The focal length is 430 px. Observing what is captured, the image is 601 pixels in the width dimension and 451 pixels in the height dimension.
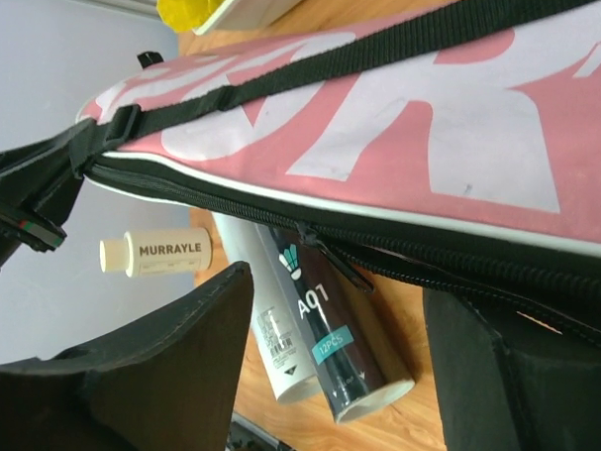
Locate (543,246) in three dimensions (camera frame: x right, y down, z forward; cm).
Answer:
(5.2, 0.5, 8.7)

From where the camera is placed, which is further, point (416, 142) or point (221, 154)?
point (221, 154)

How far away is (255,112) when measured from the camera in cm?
18.9

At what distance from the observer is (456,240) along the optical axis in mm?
100

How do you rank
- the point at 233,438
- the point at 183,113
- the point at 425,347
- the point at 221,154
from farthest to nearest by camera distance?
the point at 233,438 → the point at 425,347 → the point at 183,113 → the point at 221,154

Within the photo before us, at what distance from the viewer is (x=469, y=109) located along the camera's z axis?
122 millimetres

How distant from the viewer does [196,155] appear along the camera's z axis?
19.1 cm

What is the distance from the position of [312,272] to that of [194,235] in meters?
0.396

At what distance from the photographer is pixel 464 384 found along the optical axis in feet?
0.306

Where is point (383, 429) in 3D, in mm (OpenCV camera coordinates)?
(71, 173, 356)

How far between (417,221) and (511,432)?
0.054m

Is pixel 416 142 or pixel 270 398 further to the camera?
pixel 270 398

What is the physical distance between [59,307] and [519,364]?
804mm

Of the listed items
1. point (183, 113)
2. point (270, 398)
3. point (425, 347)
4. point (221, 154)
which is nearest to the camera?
point (221, 154)

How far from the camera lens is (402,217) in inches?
4.41

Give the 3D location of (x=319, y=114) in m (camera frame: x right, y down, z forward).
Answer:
(0.008, -0.043, 0.163)

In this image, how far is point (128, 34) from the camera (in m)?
0.828

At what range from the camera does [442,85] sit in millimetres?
134

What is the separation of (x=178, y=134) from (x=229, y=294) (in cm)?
11.6

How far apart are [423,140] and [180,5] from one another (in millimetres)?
423

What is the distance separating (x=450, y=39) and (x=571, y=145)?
67 mm

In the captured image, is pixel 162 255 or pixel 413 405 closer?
pixel 413 405

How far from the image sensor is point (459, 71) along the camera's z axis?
0.133m
